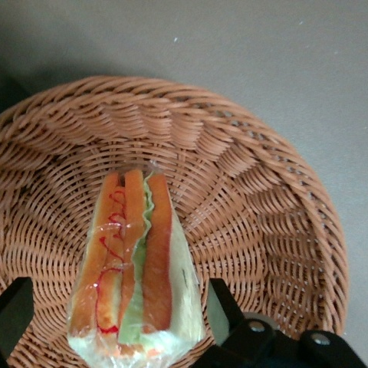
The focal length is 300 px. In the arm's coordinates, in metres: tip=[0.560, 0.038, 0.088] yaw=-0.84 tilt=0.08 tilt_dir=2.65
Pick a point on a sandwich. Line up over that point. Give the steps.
Sandwich: pixel (135, 261)
Going straight down, the gripper lands at: (122, 283)
Offset right in the image ~ 0.010 m
Offset up in the image ~ 0.020 m
Image right, in the arm's axes = (cos(yaw), sin(yaw)) = (cos(-0.84), sin(-0.84)) = (0.667, -0.745)
Image up, in the arm's axes = (-sin(yaw), cos(yaw)) = (0.745, 0.667)
Move = offset right * image right + offset up * image up = 0.010 * (0.667, -0.745) + 0.020 * (0.745, 0.667) = (0.022, 0.006) m
Goal = tip + move = (0.560, 0.038) + (0.022, 0.006) = (0.582, 0.044) m
Length of the move = sqrt(0.022**2 + 0.006**2) = 0.023 m
Already lined up (within 0.02 m)? 0.023 >= 0.02, so no
